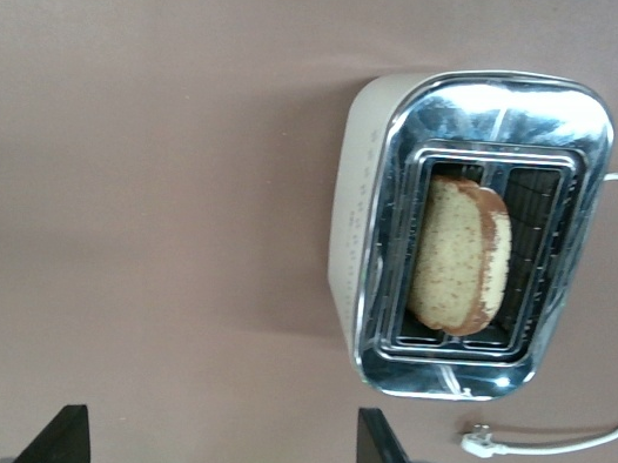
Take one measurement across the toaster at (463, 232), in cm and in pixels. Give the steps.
Actual size ≈ 24.7 cm
Edge pixels: (440, 399), (487, 72)
Size in pixels = √((487 − 440)² + (399 − 72)²) = 330 px
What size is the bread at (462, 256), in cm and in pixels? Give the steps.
Actual size ≈ 10.2 cm
Edge pixels: (449, 332), (476, 183)
Size in pixels = √((476 − 449)² + (332 − 183)²) = 151 px
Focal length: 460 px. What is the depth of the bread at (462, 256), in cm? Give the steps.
Distance from the camera = focal length × actual size ÷ size in pixels = 460 × 10.2 ÷ 151 = 31.1 cm
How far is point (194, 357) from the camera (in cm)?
56.9
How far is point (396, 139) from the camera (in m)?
0.296
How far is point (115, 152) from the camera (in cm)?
48.1
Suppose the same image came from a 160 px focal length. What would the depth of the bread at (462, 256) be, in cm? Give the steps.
Distance from the camera = focal length × actual size ÷ size in pixels = 160 × 10.2 ÷ 151 = 10.8 cm
